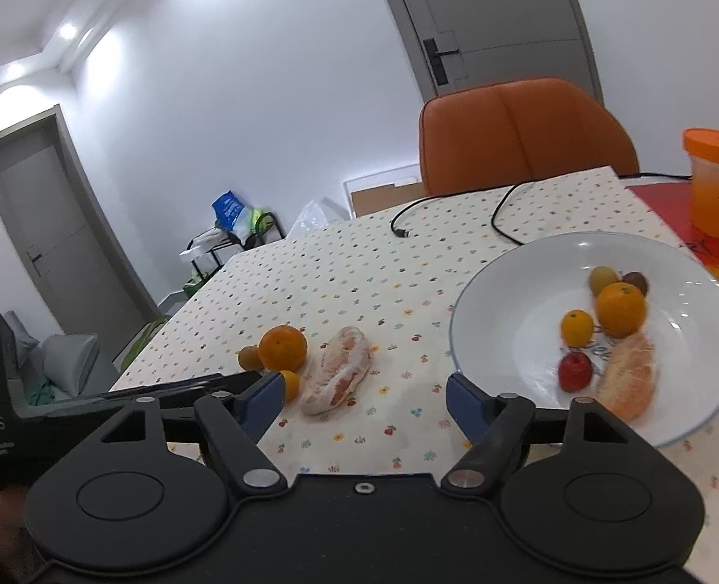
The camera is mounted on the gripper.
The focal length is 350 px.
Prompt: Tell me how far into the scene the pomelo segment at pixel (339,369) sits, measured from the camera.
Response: 26 cm

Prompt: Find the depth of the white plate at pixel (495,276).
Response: 26 cm

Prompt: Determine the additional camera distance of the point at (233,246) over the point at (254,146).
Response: 32 cm

